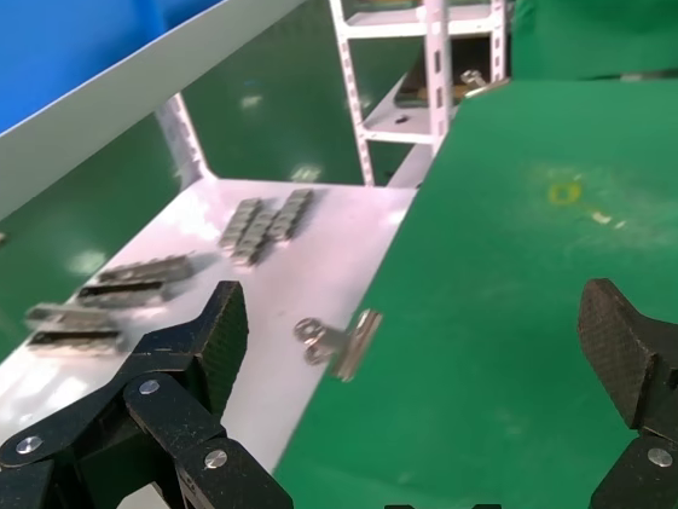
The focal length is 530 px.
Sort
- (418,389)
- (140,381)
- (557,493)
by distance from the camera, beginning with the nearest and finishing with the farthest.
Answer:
(140,381) → (557,493) → (418,389)

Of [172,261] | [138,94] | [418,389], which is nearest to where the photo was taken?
[138,94]

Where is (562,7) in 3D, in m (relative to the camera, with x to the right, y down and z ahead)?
(0.539, -0.594, 1.231)

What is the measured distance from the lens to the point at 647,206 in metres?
0.511

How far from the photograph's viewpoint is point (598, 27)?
1250 mm

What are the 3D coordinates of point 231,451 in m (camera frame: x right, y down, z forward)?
(-0.018, 0.033, 0.090)

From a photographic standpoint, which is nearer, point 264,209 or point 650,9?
point 264,209

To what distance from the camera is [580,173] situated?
573 mm

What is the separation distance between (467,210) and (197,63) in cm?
36.3

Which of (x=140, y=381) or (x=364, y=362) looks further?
(x=364, y=362)

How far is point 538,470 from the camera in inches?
13.23

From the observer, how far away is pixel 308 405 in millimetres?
414

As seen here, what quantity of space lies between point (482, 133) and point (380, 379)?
0.400 meters

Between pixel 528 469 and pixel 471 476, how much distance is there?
38 millimetres

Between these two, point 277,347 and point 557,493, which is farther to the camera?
point 277,347

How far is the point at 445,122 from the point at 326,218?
0.228m

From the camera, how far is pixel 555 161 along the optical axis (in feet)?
1.973

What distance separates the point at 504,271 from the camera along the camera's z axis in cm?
48.1

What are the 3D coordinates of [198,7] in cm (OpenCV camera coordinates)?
(-7.3, -12.9, 28.1)

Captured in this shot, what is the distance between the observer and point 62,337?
71.2cm

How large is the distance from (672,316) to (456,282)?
0.180 metres

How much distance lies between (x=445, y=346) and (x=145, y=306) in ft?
1.515

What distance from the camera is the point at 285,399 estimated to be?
567 millimetres
